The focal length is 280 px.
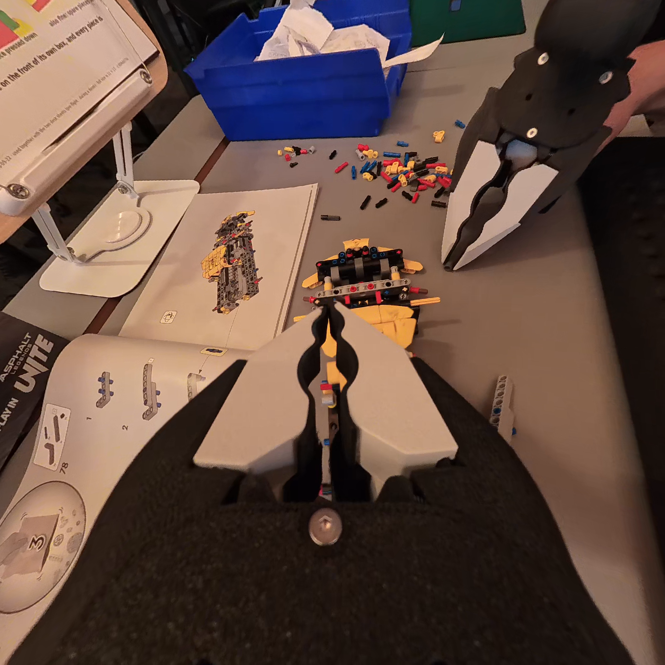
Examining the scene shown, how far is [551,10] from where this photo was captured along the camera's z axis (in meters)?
0.13

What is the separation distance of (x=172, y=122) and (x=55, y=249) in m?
0.38

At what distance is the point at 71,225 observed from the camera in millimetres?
1656

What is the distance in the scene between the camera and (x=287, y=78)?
373 millimetres

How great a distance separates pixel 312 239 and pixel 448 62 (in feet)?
1.48

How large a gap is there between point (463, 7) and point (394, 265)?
0.73 metres

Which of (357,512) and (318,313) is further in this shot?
(318,313)

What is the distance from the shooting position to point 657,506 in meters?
0.17

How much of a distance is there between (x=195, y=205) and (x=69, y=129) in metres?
0.15

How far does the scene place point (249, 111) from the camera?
427 millimetres

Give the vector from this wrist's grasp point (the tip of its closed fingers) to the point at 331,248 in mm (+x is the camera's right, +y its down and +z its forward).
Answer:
(-1, -84, 173)

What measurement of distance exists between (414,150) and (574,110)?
222 millimetres

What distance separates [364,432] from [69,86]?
412 mm

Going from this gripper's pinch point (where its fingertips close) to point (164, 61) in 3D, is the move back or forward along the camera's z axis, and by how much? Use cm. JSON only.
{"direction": "forward", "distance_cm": 18.7}

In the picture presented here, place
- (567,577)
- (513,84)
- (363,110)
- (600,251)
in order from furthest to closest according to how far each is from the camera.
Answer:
(363,110), (600,251), (513,84), (567,577)

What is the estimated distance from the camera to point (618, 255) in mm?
239

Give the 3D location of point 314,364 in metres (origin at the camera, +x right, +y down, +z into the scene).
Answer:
(-0.007, 0.012, 0.103)

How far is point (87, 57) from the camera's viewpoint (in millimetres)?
276

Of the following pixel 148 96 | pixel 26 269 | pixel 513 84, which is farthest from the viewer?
pixel 26 269

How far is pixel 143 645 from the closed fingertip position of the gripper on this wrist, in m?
0.13

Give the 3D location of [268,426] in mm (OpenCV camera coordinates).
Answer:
(-16, 24, 72)

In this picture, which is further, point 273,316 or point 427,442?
point 273,316

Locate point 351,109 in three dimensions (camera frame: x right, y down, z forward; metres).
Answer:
(0.026, -0.311, 0.389)

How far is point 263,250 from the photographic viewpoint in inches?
13.38

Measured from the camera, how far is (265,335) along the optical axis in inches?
10.96

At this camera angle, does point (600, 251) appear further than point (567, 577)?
Yes

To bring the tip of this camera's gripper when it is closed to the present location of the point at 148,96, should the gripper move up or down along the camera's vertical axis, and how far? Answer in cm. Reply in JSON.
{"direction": "up", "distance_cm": 25.9}
